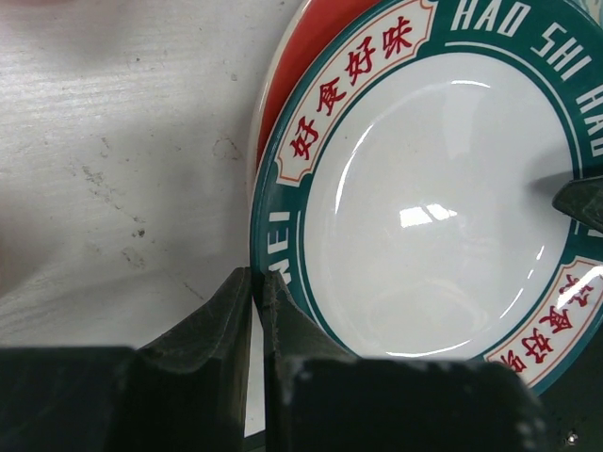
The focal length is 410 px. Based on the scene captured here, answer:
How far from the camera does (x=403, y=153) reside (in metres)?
0.184

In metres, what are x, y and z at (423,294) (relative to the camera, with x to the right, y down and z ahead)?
(0.059, 0.034, 0.204)

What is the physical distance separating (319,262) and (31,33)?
0.443 ft

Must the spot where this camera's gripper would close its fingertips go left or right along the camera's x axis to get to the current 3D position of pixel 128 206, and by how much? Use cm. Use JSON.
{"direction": "left", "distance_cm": 5.3}

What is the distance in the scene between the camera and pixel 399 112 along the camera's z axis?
177 mm

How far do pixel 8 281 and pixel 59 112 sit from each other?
67mm

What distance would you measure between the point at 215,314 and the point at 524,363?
0.188 m

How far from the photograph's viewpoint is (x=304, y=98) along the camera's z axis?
0.478 ft

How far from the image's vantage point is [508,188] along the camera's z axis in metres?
0.209

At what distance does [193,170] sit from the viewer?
165 mm

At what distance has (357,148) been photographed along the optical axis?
173 millimetres

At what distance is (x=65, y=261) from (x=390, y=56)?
15.0cm

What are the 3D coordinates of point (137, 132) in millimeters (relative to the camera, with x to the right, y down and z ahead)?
(-63, -36, 153)

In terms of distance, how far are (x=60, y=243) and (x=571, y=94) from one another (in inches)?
9.21

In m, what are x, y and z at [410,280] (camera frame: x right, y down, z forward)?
(0.052, 0.026, 0.200)

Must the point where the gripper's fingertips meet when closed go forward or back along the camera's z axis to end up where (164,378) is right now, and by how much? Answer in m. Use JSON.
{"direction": "back", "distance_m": 0.108}

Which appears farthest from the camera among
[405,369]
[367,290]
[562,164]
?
[562,164]

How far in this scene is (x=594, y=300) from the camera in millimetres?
218

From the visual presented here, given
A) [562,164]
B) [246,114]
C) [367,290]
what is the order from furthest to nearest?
[562,164] > [367,290] > [246,114]

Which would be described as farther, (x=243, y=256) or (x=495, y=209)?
(x=495, y=209)

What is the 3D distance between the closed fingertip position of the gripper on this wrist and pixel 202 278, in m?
0.041

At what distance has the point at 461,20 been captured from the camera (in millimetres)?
167

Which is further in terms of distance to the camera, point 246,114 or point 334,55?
point 246,114

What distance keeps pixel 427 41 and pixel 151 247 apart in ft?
0.457

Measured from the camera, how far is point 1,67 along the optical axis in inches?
5.14

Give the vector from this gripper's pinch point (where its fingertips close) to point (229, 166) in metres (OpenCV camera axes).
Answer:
(-0.015, -0.044, 0.023)

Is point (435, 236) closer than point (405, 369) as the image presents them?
No
